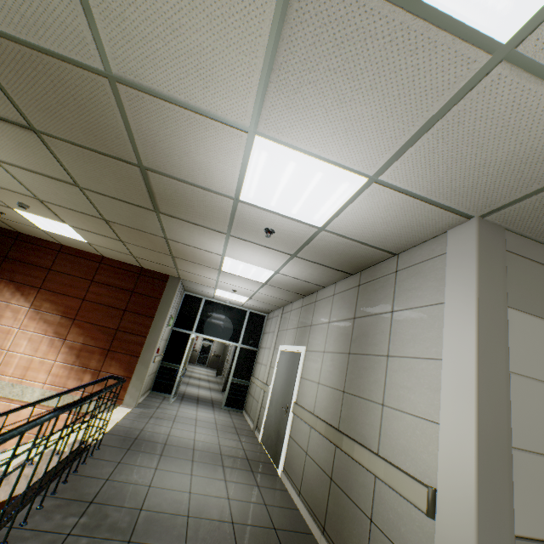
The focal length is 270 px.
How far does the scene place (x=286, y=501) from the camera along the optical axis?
382cm

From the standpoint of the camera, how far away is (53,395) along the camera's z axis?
4047mm

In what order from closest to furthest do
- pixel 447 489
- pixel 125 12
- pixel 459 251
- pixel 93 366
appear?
pixel 125 12, pixel 447 489, pixel 459 251, pixel 93 366

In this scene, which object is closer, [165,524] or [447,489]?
[447,489]

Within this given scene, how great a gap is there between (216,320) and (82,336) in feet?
12.6

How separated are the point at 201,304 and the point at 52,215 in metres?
5.14

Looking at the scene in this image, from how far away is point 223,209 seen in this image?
3.21 metres

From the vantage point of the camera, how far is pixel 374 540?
7.75 ft

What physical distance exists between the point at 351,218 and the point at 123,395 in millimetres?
6696

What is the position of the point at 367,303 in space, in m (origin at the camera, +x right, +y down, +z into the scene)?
(1.26, 0.42, 3.59)

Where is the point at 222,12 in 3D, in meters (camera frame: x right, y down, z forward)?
(-0.24, -1.27, 1.33)

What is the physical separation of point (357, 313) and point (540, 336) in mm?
1866

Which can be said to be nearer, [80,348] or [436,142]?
[436,142]

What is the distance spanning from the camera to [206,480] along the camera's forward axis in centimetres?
383

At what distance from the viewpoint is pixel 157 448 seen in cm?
450

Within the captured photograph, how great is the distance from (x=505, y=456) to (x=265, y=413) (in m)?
5.36

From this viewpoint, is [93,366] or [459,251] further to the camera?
[93,366]

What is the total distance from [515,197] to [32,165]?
4914 mm

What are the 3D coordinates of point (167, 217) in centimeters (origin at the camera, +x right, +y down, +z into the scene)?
(-147, -77, 380)

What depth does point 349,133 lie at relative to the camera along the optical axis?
1.81m

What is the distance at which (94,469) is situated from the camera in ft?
11.2

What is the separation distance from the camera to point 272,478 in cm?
446

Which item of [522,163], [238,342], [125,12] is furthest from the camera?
[238,342]
